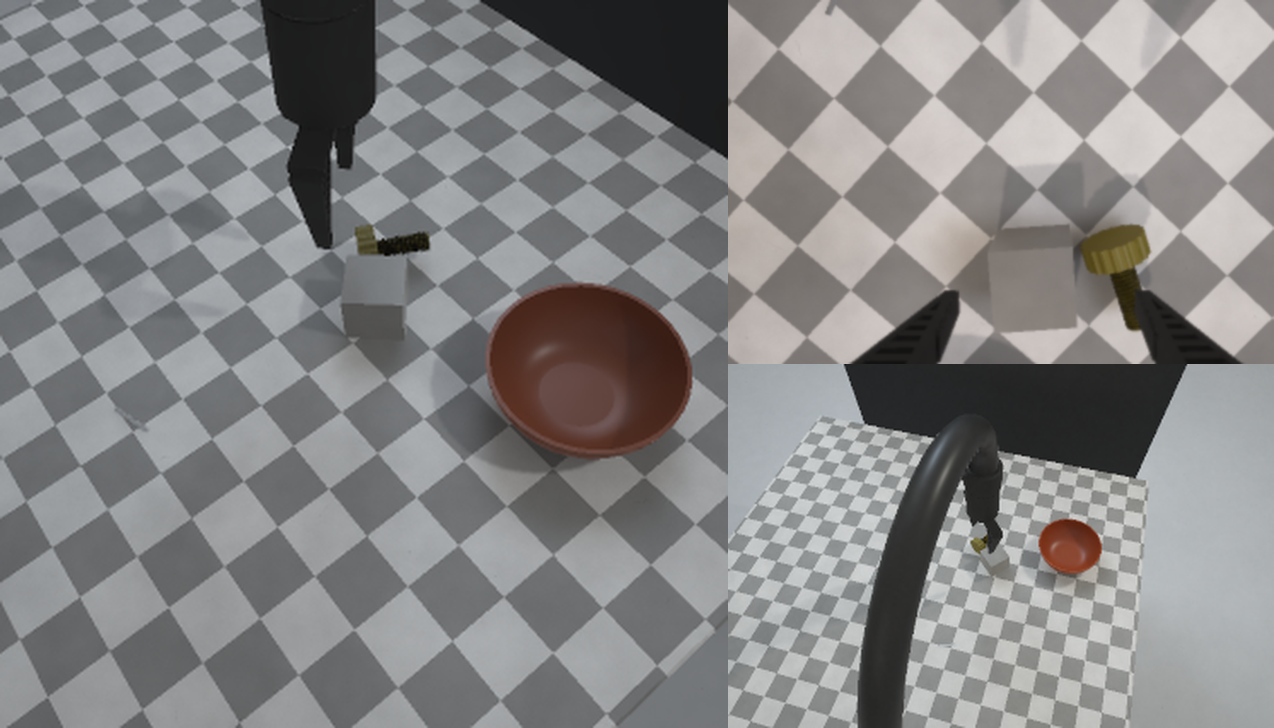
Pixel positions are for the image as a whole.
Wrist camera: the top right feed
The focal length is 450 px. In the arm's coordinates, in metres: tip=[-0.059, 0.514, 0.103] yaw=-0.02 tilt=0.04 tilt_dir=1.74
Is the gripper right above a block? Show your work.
Block: at (1031, 279)
Going straight down, the gripper lands at: (1049, 224)
Gap right in the picture ≈ -0.009 m
Gap up in the picture ≈ -0.017 m
Picture right, in the arm's axes = (cos(yaw), sin(yaw)) = (cos(-0.02), sin(-0.02)) = (1.000, -0.020)
Picture up, in the arm's axes = (-sin(yaw), cos(yaw)) = (0.020, 1.000)
Move = gap right × picture right + gap up × picture up = -0.009 × (1.000, -0.020) + (-0.017) × (0.020, 1.000) = (-0.009, -0.017) m
Target = tip + move = (-0.059, 0.514) + (-0.009, -0.017) = (-0.068, 0.497) m
Length of the move = √((-0.009)² + (-0.017)²) = 0.019 m
Lined up (within 0.02 m)? 0.019 < 0.02, so yes
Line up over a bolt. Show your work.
Bolt: at (1117, 257)
Going straight down, the gripper lands at: (1049, 224)
Gap right in the picture ≈ 0.036 m
Gap up in the picture ≈ -0.008 m
Picture right, in the arm's axes = (cos(yaw), sin(yaw)) = (cos(-0.02), sin(-0.02)) = (1.000, -0.020)
Picture up, in the arm's axes = (-sin(yaw), cos(yaw)) = (0.020, 1.000)
Move = gap right × picture right + gap up × picture up = 0.036 × (1.000, -0.020) + (-0.008) × (0.020, 1.000) = (0.036, -0.009) m
Target = tip + move = (-0.059, 0.514) + (0.036, -0.009) = (-0.023, 0.505) m
Length of the move = √(0.036² + (-0.009)²) = 0.037 m
Lined up already (within 0.02 m)? 0.037 ≥ 0.02, so no
